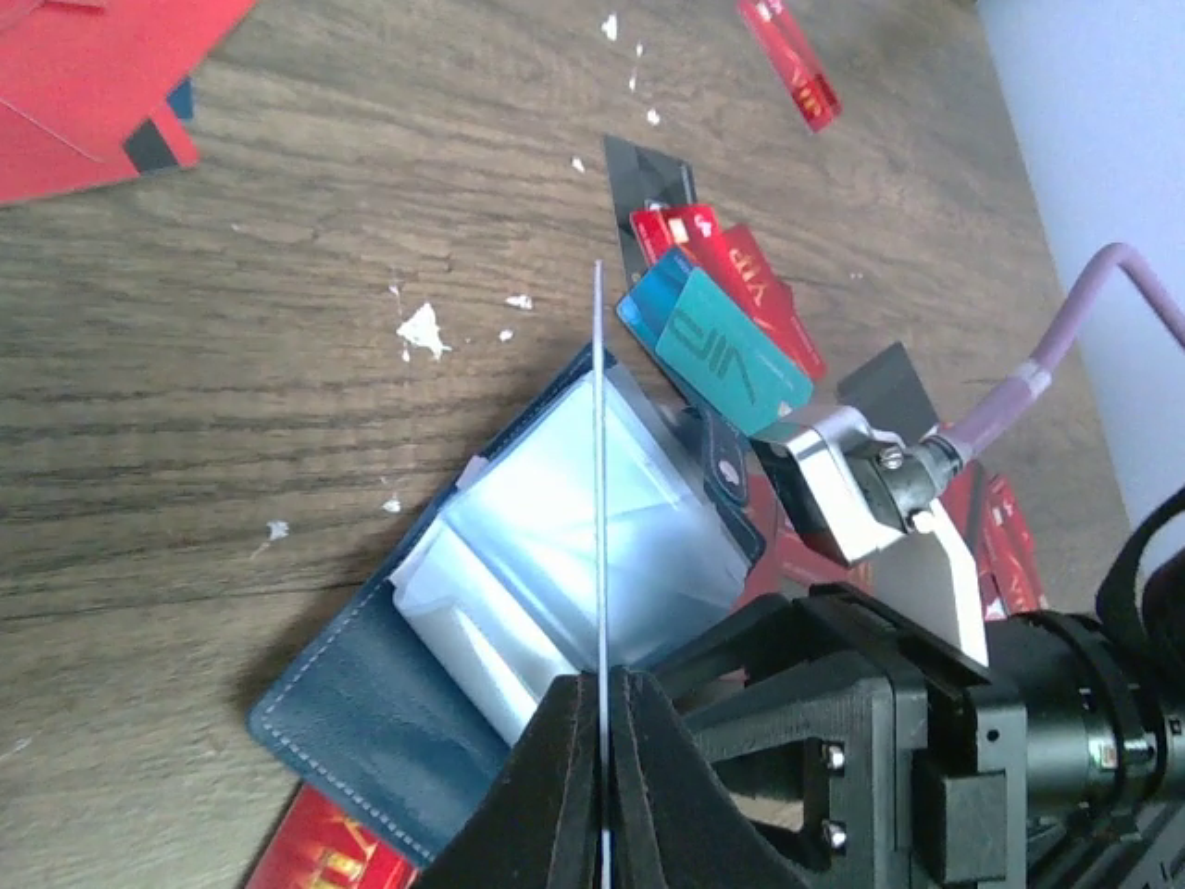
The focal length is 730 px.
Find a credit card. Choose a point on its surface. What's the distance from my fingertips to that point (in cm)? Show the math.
Where the fingertips would meet: pixel (604, 715), depth ≈ 9.5 cm
Credit card: pixel (771, 297), depth ≈ 35.4 cm
Forward = object depth - fingertip depth = 35.4 - 9.5 = 25.9 cm
Right of the fingertips ≈ 8.3 cm
Down from the fingertips ≈ -11.0 cm
Total distance = √(forward² + right² + down²) = √(25.9² + 8.3² + (-11.0)²) = 29.3 cm
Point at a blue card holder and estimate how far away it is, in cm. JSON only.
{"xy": [363, 717], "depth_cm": 18.9}
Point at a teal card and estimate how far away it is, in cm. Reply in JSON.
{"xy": [710, 341], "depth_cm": 31.5}
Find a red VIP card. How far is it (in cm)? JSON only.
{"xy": [821, 110], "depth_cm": 43.6}
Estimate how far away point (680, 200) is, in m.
0.33
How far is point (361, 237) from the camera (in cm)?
22.9
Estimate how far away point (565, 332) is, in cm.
27.1
